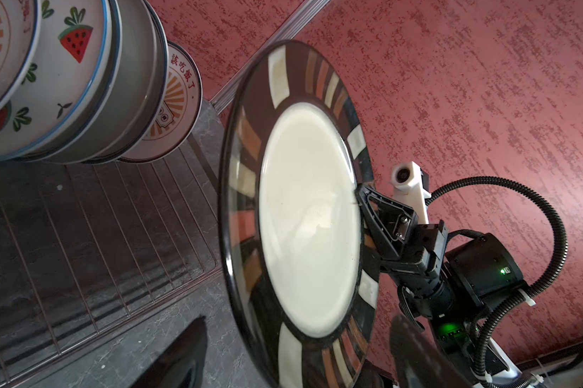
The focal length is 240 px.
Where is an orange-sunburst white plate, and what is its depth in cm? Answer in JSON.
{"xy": [170, 129], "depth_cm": 35.1}
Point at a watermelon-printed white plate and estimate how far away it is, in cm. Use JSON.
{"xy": [54, 94], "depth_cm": 21.3}
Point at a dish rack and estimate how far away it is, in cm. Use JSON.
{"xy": [89, 244], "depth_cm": 28.6}
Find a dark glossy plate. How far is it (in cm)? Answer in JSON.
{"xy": [309, 368], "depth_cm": 12.9}
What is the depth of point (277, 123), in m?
0.133
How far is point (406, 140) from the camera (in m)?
0.626
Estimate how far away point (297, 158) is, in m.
0.154
